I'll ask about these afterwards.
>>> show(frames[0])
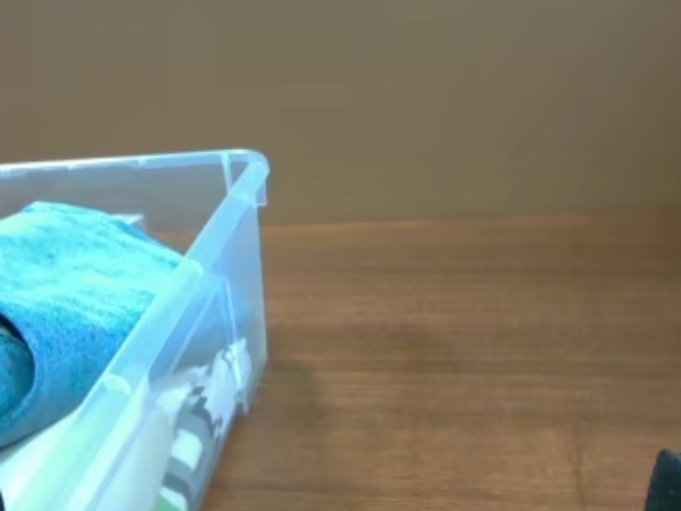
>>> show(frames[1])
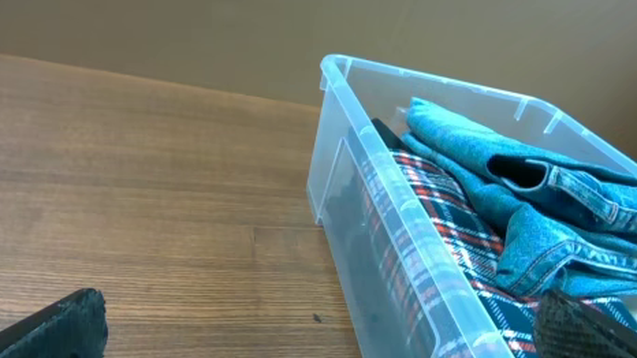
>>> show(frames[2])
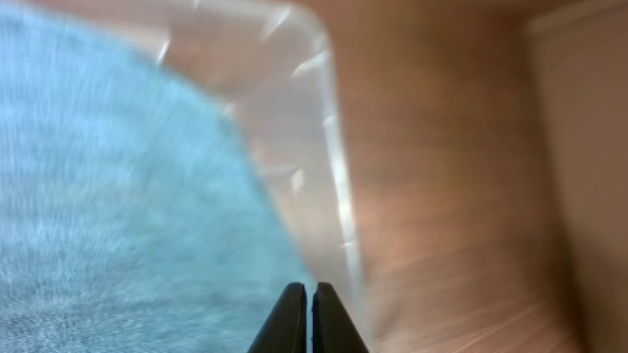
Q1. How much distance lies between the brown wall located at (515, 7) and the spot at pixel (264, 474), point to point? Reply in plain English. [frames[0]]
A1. Best guess: 39.1 cm.

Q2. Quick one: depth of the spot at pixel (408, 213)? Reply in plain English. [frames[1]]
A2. Depth: 22.6 cm.

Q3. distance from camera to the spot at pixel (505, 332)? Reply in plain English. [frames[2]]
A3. Somewhere near 56.2 cm.

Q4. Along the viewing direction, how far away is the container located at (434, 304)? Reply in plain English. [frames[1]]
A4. I'd estimate 19.3 cm.

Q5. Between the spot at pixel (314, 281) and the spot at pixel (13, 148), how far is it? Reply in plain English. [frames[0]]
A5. roughly 32.7 cm

